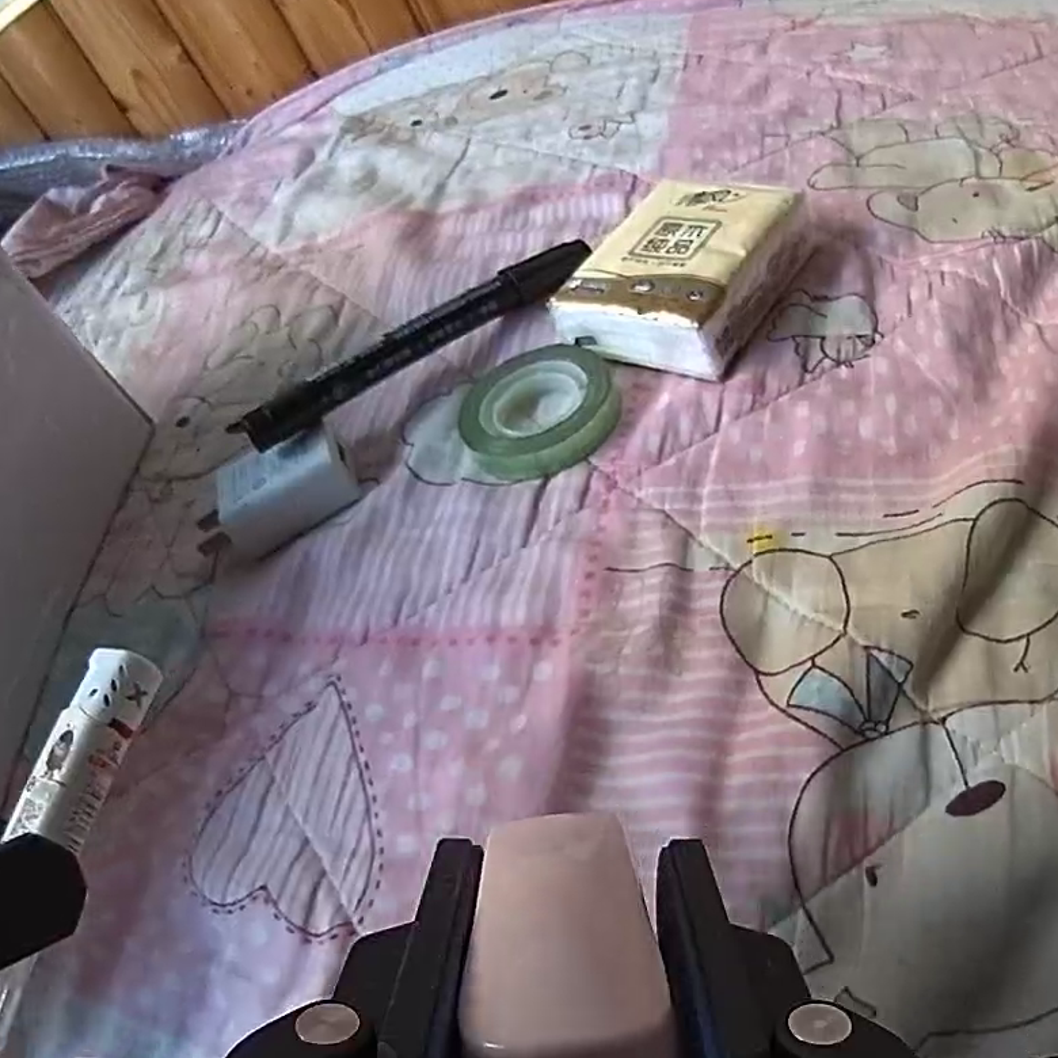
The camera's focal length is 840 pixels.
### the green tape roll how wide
46mm, roughly.

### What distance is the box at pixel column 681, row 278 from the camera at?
Depth: 219mm.

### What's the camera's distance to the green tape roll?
It's roughly 240mm from the lens.

